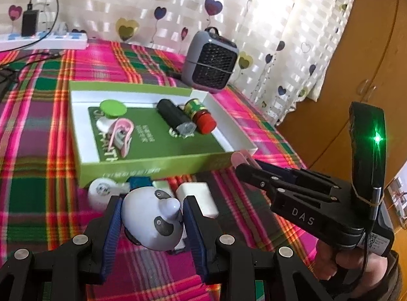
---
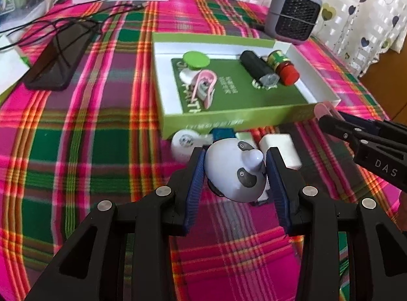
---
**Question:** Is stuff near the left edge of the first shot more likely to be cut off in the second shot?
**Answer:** no

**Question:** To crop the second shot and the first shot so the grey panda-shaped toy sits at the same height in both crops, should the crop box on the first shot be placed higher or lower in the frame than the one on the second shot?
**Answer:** lower

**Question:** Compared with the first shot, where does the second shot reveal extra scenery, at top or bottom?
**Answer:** bottom

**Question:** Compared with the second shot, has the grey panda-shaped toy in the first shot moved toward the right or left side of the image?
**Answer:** left

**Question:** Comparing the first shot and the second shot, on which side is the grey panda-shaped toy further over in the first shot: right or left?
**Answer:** left

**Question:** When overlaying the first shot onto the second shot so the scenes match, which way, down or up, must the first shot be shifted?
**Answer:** up

